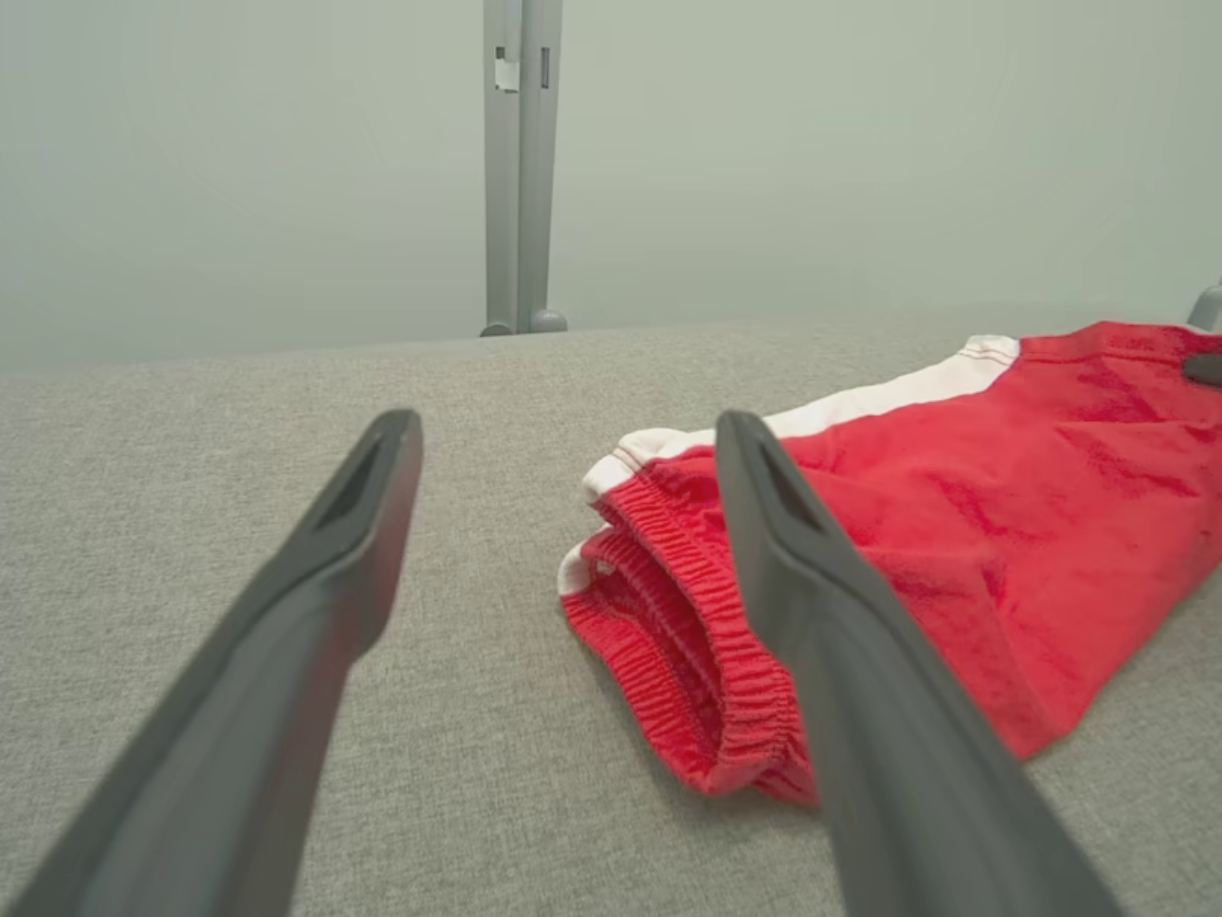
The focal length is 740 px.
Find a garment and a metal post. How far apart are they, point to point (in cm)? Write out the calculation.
Garment: at (1014, 511), depth: about 28.8 cm
Metal post: at (505, 100), depth: about 67.9 cm
Offset in the image plane: about 38.6 cm
Depth offset = 67.9 - 28.8 = 39.1 cm
Distance = sqrt(offset in the image plane^2 + depth offset^2) = sqrt(38.6^2 + 39.1^2) = 54.9 cm
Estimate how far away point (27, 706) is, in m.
0.214
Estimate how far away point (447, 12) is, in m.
0.627
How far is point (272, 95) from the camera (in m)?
0.627
